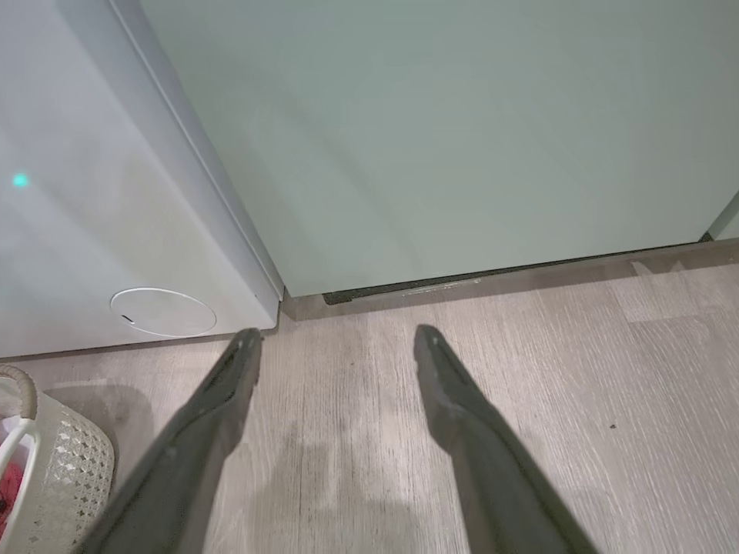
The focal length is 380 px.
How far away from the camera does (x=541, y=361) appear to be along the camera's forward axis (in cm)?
41.8

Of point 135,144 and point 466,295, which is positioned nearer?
point 135,144

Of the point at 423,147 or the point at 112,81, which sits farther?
the point at 423,147

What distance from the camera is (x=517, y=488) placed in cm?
6.2

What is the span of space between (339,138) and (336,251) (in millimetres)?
117

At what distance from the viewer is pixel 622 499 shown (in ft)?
1.11

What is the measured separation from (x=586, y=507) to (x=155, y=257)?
1.432 ft

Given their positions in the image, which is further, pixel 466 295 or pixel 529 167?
pixel 466 295

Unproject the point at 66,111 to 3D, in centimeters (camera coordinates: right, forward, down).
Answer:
(-17.7, 19.8, -9.7)

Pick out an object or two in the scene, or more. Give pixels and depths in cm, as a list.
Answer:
- big white front-loading washing machine (33, 231): 27.4 cm
- cream perforated plastic basket (73, 462): 32.8 cm

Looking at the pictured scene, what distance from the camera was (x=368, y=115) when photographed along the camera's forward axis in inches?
9.09

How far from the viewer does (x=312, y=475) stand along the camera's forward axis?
371mm

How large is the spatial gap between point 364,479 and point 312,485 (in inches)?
2.05

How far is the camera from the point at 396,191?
0.935ft

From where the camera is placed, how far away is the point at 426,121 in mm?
239

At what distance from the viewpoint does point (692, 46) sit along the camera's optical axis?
21.9cm

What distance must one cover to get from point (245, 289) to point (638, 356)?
1.356ft

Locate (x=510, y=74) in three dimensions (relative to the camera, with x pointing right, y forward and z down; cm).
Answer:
(8.1, 22.1, -11.6)
